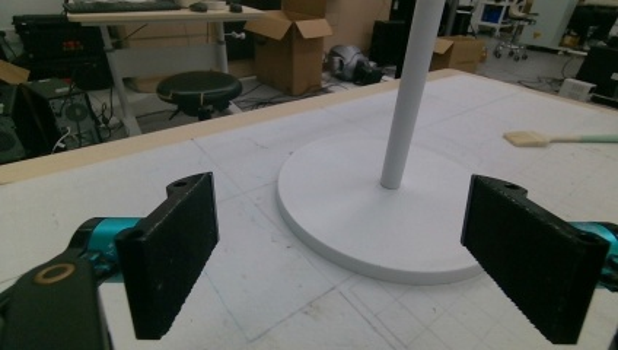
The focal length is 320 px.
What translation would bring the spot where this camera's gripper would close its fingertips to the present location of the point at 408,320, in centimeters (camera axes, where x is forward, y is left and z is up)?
(7.1, -4.9, -7.9)

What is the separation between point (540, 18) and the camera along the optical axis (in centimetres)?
434.5

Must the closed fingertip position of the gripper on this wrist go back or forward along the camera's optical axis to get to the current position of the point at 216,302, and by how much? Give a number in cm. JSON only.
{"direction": "forward", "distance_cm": 7.5}

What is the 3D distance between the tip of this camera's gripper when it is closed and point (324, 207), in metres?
0.142

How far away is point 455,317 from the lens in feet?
0.613

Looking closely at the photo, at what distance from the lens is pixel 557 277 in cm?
6.7

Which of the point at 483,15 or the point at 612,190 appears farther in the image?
the point at 483,15

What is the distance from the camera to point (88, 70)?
7.188 feet

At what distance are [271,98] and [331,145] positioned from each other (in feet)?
6.881

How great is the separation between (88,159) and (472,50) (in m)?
3.199

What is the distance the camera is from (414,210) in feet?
0.844

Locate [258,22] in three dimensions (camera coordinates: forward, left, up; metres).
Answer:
(2.288, 0.357, 1.104)

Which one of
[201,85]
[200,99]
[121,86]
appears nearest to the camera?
[200,99]

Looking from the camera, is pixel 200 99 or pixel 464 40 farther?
pixel 464 40

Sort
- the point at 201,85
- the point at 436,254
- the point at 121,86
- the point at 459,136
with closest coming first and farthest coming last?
the point at 436,254 < the point at 459,136 < the point at 201,85 < the point at 121,86

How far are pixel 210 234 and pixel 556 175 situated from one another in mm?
384

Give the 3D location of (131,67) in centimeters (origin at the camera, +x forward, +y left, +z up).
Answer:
(167.5, 94.0, 56.9)

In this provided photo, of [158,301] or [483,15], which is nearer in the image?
[158,301]

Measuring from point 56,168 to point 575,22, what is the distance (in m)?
5.969

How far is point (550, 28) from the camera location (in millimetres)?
4321

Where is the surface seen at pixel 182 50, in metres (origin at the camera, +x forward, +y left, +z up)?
(1.776, 0.706, 0.701)

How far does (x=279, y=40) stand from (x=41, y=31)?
151.4cm

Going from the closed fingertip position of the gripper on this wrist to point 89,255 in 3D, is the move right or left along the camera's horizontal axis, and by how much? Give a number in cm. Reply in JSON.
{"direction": "left", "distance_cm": 5.9}

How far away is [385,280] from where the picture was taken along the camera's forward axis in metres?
0.207

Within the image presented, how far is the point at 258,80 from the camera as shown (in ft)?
8.807

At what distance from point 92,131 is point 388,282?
63.03 inches

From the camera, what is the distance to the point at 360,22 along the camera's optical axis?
3136mm
